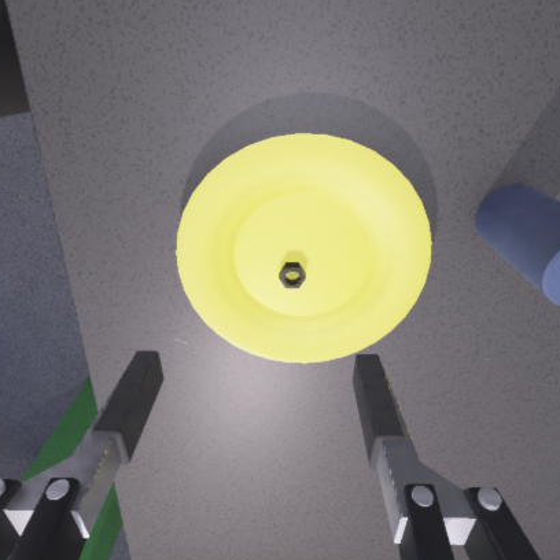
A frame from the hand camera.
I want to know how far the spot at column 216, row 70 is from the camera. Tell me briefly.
The range from the camera to the spot at column 216, row 70 is 20.4 cm.
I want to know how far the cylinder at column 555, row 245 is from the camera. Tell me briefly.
The range from the camera to the cylinder at column 555, row 245 is 16.9 cm.
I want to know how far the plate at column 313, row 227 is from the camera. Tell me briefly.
The range from the camera to the plate at column 313, row 227 is 24.1 cm.
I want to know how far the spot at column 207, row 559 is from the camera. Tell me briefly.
The range from the camera to the spot at column 207, row 559 is 47.2 cm.
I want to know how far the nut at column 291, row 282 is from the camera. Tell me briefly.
The range from the camera to the nut at column 291, row 282 is 25.7 cm.
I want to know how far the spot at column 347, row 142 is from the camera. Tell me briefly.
The range from the camera to the spot at column 347, row 142 is 20.5 cm.
